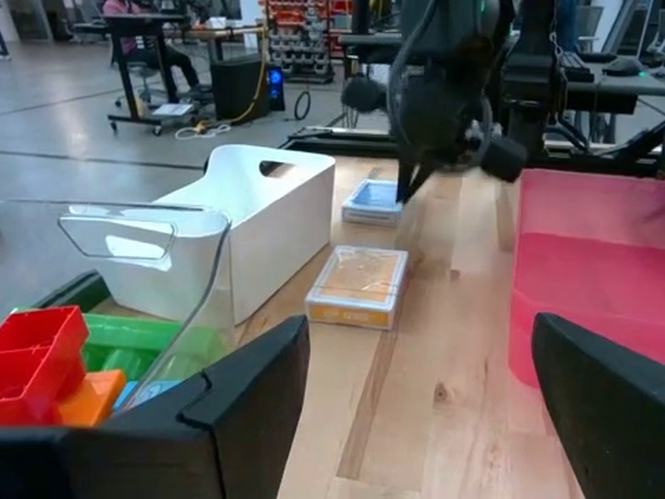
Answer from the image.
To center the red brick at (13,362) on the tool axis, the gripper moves 174 mm to the left and 57 mm down.
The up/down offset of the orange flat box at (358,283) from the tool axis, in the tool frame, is 87 mm down.
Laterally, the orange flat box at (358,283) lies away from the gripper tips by 31 mm to the left.
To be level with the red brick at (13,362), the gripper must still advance 71 mm.
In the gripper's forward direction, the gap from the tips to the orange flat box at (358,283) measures 228 mm.
